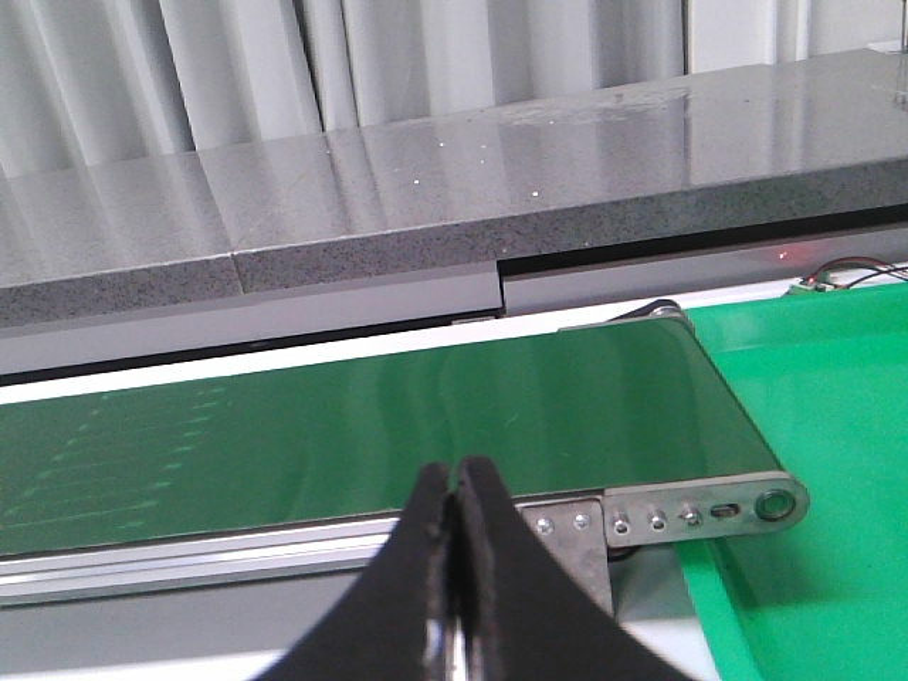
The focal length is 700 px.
- To center the green tray at [805, 602] on the gripper's axis, what sideways and vertical motion is required (cm)? Roughly is fine. Reply in plain English.
- Slide 15 centimeters to the right and 15 centimeters down.
- From this vantage point, how far off is the green tray at [805, 602] (cm)? Roughly is fine. Reply in plain English.
- 31 centimeters or so.
